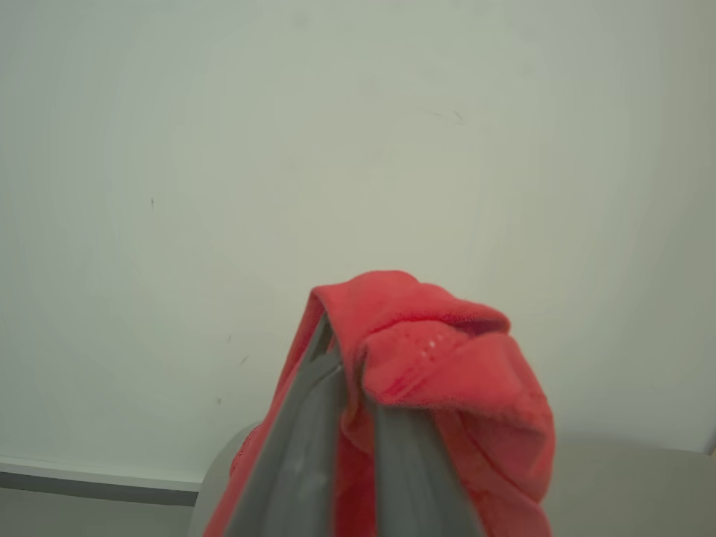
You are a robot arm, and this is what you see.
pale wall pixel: (116, 187)
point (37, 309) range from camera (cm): 59
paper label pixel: Can't see any paper label
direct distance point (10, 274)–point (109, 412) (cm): 28
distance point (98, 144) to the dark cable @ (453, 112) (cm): Not found
